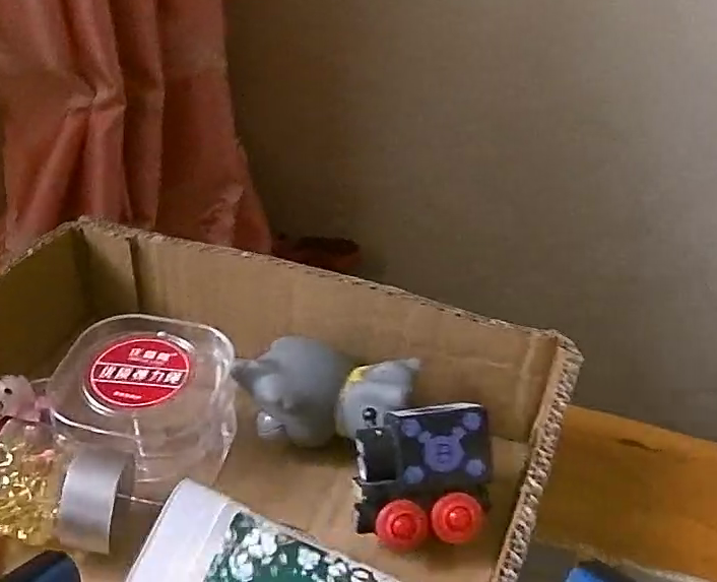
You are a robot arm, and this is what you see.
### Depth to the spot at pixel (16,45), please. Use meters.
Somewhere near 0.589 m.

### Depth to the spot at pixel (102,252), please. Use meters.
Somewhere near 0.361 m.

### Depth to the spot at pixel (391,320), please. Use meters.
Somewhere near 0.325 m.

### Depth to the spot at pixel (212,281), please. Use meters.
Somewhere near 0.351 m.

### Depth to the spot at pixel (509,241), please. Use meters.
Somewhere near 0.882 m.

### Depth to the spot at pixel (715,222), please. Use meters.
Somewhere near 0.756 m.

